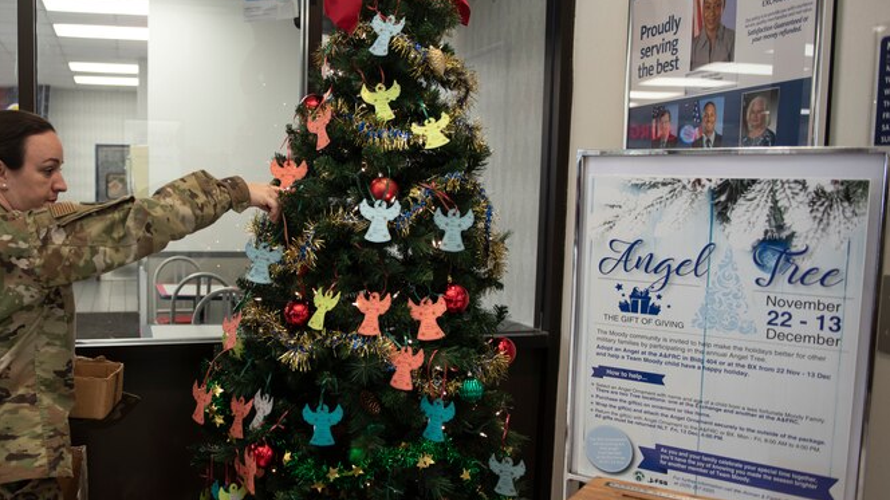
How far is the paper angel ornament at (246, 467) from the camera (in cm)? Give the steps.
Opposite edges: (237, 454), (254, 494)
Actual size ≈ 11.2 cm
Apparent size = √((254 - 237)² + (494 - 454)²) = 43 px
Focal length ≈ 870 px
Distance from the camera = focal length · actual size / apparent size = 870 · 11.2 / 43 = 226.6 cm
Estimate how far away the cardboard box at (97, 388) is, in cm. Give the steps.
Opposite edges: (97, 356), (97, 420)
Actual size ≈ 15.9 cm
Apparent size = 420 - 356 = 64 px
Distance from the camera = focal length · actual size / apparent size = 870 · 15.9 / 64 = 216.1 cm
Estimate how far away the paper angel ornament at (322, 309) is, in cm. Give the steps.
Opposite edges: (327, 290), (319, 331)
Actual size ≈ 10.1 cm
Apparent size = √((327 - 319)² + (331 - 290)²) = 42 px
Distance from the camera = focal length · actual size / apparent size = 870 · 10.1 / 42 = 209.2 cm
